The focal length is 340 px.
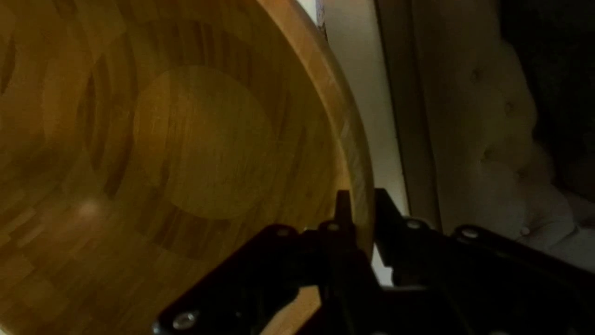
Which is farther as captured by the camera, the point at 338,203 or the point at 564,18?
the point at 564,18

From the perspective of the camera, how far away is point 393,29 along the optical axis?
2.258 ft

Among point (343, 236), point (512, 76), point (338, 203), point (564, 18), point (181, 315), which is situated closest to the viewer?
point (181, 315)

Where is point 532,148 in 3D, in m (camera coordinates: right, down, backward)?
(0.525, -0.046, -0.772)

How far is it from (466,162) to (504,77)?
0.199m

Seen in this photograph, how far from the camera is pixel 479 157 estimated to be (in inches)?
26.68

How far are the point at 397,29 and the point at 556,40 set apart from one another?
29.8 centimetres

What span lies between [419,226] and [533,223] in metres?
0.723

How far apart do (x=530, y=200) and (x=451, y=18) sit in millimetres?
410

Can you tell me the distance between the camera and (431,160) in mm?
704

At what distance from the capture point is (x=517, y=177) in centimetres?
74.4

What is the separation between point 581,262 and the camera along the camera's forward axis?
0.631 metres

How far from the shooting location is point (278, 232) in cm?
12.2

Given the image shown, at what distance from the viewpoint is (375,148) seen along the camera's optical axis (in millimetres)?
750

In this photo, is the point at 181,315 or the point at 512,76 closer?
the point at 181,315

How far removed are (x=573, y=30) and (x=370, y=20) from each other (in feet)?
1.214

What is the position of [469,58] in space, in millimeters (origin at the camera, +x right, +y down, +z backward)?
(325, -212, -654)

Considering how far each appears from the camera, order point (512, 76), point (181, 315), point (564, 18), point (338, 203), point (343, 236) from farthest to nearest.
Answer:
point (512, 76) > point (564, 18) > point (338, 203) > point (343, 236) > point (181, 315)

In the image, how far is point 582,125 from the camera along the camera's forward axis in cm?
69.1

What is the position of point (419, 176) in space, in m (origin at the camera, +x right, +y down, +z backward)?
(0.256, 0.015, -0.728)

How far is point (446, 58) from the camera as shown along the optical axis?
65.1 cm

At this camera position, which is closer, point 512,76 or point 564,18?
point 564,18

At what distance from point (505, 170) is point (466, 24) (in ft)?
1.014
